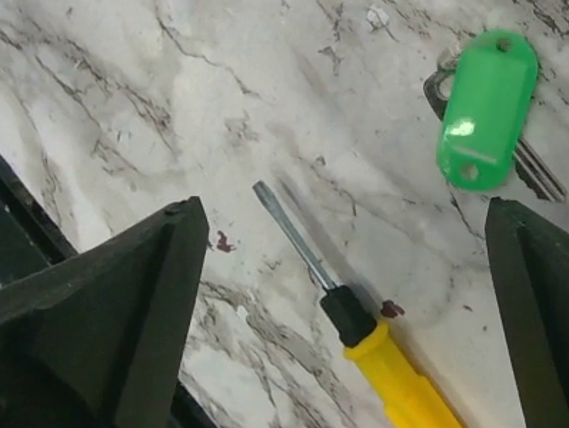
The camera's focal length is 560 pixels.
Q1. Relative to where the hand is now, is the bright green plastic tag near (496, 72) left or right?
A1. Pretty sure it's right.

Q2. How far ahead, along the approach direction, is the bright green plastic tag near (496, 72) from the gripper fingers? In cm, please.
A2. 3.1 cm forward.

